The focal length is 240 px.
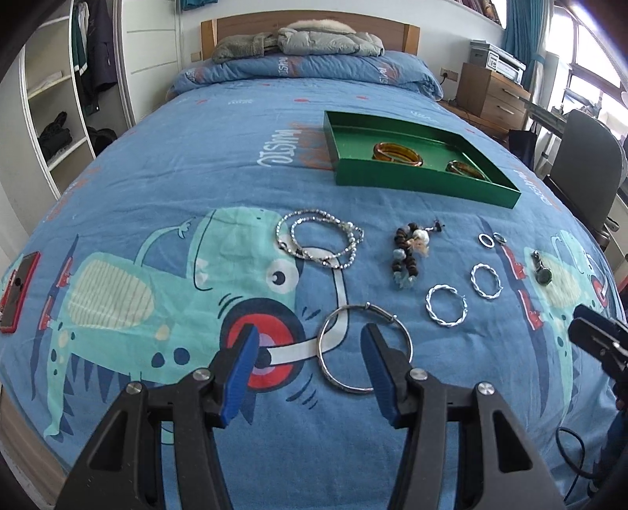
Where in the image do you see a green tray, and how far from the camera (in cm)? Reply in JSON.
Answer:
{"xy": [424, 181], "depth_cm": 26.0}

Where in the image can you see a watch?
(542, 270)

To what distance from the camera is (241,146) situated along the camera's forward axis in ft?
1.115

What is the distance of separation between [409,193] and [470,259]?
0.109 metres

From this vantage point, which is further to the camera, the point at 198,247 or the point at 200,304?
the point at 198,247

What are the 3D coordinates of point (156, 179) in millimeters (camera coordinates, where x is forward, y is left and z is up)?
(292, 233, 128)

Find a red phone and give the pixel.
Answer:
[17, 290]

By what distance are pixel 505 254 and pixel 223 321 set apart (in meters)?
0.303

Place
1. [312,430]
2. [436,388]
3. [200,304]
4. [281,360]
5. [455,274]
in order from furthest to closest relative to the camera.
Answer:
[455,274], [200,304], [281,360], [312,430], [436,388]

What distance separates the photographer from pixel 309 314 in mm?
178

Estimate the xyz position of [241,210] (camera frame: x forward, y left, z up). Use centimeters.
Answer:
(24.0, 7.2, 5.6)

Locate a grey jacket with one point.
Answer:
[326, 40]

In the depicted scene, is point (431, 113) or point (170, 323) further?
point (431, 113)

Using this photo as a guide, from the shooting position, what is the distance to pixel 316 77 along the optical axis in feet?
3.254

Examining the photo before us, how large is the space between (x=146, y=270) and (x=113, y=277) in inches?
1.85

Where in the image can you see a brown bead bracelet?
[408,255]

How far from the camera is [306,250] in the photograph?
21.2 cm

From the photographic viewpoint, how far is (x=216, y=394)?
6.9cm

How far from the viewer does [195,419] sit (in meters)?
0.053

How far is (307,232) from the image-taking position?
0.736ft

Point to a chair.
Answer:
(588, 168)

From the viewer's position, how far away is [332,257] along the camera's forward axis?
8.19 inches

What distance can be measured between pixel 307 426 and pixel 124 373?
0.147 metres
